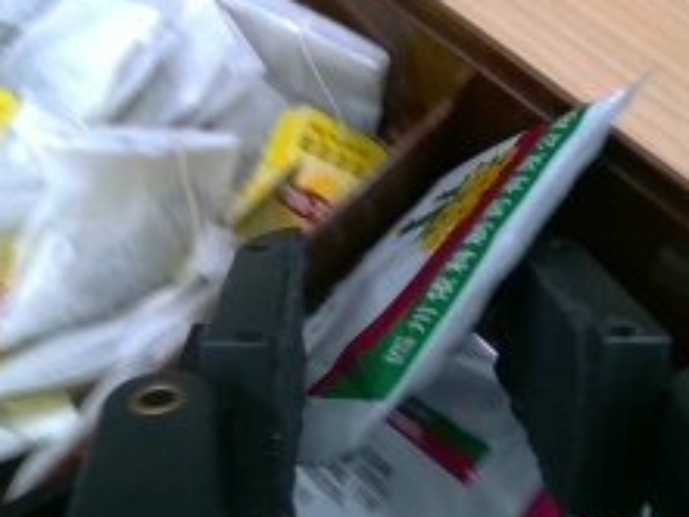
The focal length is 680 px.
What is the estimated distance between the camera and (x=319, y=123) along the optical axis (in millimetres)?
146

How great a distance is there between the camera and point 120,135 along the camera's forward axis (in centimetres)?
12.0

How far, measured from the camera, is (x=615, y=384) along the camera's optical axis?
69 millimetres

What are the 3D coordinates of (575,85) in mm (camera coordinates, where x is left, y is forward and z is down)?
(-67, 194, -50)

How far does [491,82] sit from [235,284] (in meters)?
0.066

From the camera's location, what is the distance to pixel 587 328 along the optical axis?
0.070 meters

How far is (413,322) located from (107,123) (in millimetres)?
76

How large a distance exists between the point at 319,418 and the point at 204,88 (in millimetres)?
75

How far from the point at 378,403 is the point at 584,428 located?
0.025 meters

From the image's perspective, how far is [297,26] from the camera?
0.139 metres

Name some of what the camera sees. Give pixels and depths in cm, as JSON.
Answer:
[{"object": "divider", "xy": [375, 194], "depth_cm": 11.2}]

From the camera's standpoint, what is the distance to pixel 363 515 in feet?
0.362

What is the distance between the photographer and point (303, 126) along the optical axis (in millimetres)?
145

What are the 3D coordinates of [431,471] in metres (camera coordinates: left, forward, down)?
(-0.014, 0.111, 0.034)

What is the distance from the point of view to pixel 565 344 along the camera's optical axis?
74 mm

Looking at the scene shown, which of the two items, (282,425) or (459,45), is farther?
(459,45)

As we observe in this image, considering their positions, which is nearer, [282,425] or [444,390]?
[282,425]

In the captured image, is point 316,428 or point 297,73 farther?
point 297,73
